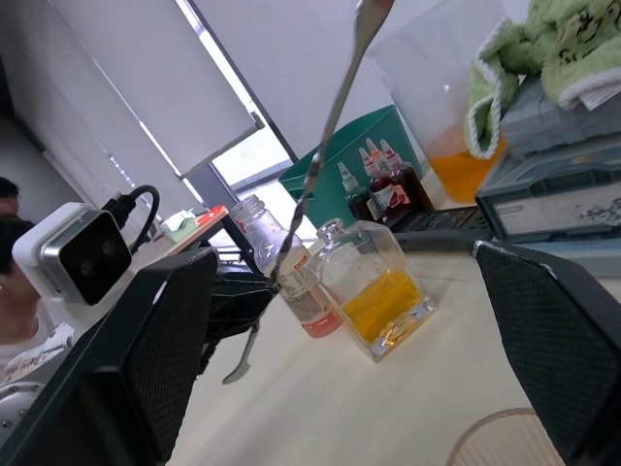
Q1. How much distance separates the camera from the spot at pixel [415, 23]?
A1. Approximately 452 mm

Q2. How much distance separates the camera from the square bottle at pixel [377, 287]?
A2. Approximately 377 mm

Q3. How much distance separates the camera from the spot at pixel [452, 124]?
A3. Approximately 501 mm

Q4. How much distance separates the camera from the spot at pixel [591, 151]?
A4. Approximately 313 mm

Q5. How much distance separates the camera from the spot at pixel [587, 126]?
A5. Approximately 316 mm

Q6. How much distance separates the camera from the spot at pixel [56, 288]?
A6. Approximately 187 mm

